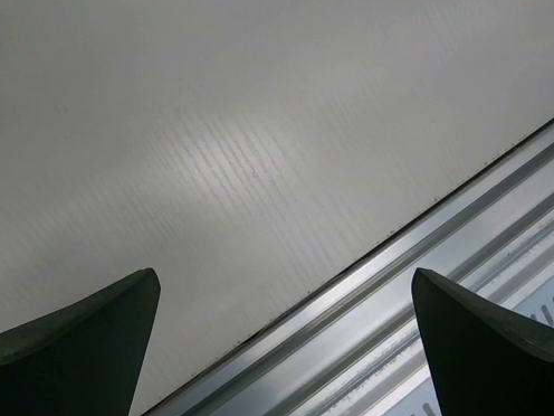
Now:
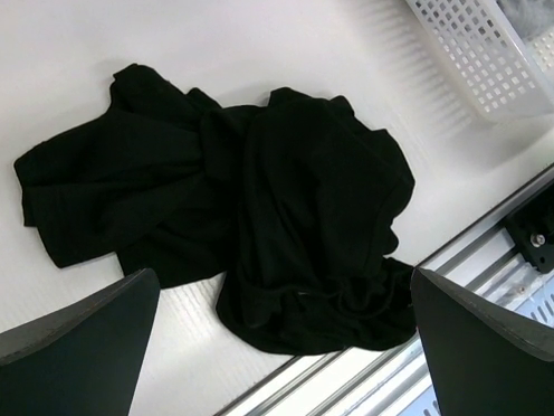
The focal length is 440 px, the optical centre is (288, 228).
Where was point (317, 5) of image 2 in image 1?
out of view
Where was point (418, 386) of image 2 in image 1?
[513, 297]
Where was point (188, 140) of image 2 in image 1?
out of view
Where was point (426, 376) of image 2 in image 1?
[524, 284]
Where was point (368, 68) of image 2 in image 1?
out of view
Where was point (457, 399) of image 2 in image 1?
on the gripper
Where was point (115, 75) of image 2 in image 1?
out of view
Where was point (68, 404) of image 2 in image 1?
on the gripper
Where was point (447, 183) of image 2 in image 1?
out of view
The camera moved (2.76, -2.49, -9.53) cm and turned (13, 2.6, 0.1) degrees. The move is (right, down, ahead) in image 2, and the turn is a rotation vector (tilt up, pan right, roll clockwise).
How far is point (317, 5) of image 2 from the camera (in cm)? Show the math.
Same point in image 1: out of view, so can't triangulate
Depth by eye ≈ 42.3 cm
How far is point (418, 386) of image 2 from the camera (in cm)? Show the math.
Same point in image 1: (513, 297)
Lens distortion: small
With the camera's turn undone = (513, 297) rotated by (-13, -2.6, -0.1) degrees = (502, 402)
Parallax in x = 502 − 418 = 84 px
Pixels from centre = 502 − 288 = 214 px
Depth = (focal length × move right − pixels from centre × move ahead) ÷ parallax = (440 × 2.76 − 214 × (-9.53)) ÷ 84 = (1214.4 − (-2039.42)) ÷ 84 = 3253.82 ÷ 84 = 38.7 cm
